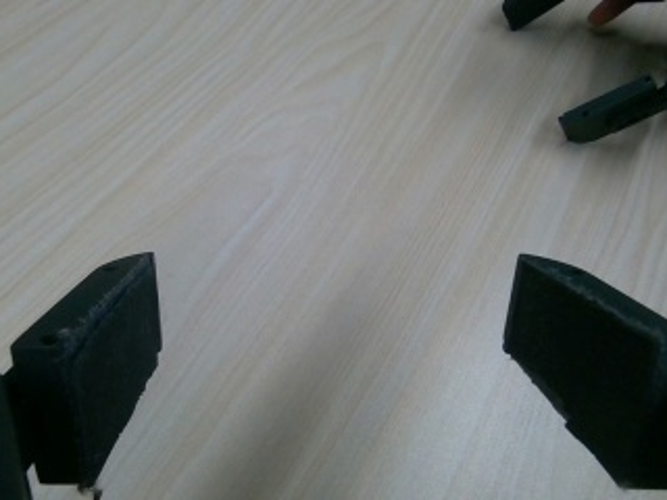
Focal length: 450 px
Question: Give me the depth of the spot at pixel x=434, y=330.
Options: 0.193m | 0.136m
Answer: 0.193m

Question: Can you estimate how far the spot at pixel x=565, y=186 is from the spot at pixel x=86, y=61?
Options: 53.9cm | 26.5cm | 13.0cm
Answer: 26.5cm

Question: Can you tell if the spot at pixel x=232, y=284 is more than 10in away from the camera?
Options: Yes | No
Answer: No

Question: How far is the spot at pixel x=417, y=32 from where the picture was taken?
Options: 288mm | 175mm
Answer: 288mm

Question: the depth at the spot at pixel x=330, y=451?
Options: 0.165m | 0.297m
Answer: 0.165m

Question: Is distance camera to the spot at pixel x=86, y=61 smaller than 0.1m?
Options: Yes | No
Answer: No

